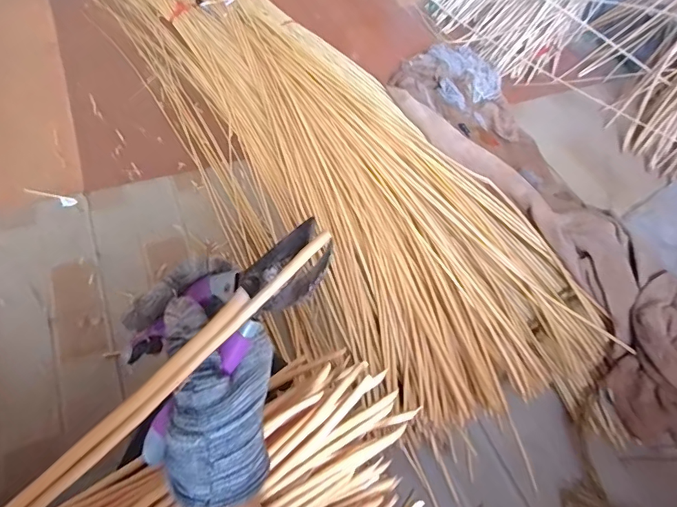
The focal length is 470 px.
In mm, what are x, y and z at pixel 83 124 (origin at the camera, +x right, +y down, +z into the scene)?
(-625, -318, 1084)

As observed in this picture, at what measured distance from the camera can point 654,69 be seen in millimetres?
1288

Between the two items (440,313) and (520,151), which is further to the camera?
(520,151)

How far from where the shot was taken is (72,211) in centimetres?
96.8

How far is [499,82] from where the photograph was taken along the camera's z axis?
4.319 ft

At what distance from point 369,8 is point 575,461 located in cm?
162.7

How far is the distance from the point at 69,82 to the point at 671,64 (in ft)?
5.093

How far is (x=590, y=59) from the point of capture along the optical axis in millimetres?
1445

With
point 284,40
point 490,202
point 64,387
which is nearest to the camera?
point 64,387

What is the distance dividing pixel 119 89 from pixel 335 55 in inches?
22.99

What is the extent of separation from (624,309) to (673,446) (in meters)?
0.253

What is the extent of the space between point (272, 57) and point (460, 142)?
0.499 meters

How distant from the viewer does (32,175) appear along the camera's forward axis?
3.217 feet

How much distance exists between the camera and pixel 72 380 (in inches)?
31.60

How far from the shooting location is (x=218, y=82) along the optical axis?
46.22 inches

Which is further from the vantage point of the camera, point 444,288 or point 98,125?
point 98,125

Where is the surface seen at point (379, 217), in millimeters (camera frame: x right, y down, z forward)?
(78, -73, 926)

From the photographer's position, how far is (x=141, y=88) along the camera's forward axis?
116.7cm

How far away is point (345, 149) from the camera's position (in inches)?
39.40

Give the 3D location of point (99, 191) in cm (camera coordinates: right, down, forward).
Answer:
(-53.9, -14.1, 100.8)

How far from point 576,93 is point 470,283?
88.5 cm

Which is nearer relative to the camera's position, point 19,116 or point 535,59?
point 19,116

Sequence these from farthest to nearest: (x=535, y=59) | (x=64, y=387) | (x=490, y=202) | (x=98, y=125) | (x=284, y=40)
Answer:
(x=535, y=59), (x=284, y=40), (x=98, y=125), (x=490, y=202), (x=64, y=387)
